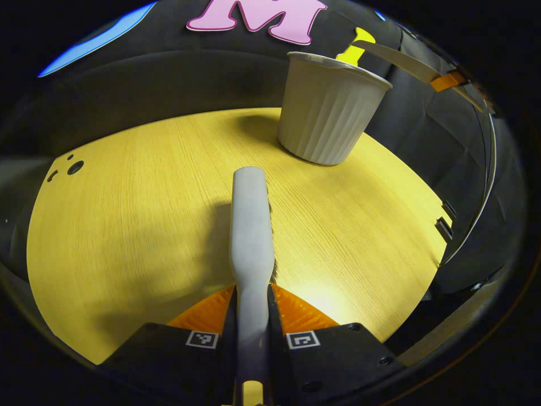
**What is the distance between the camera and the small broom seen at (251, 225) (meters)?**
Around 0.130 meters.

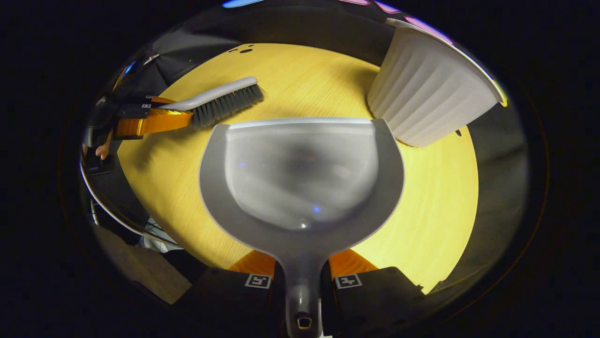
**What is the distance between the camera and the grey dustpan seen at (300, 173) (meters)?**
Around 0.164 meters.

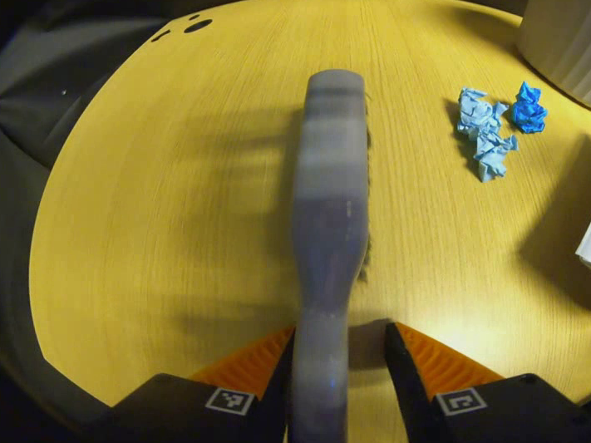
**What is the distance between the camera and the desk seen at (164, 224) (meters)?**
Around 0.184 meters.

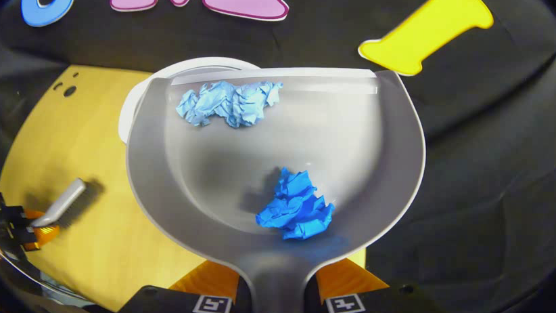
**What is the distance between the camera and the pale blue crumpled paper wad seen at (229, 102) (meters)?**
Around 0.170 meters.

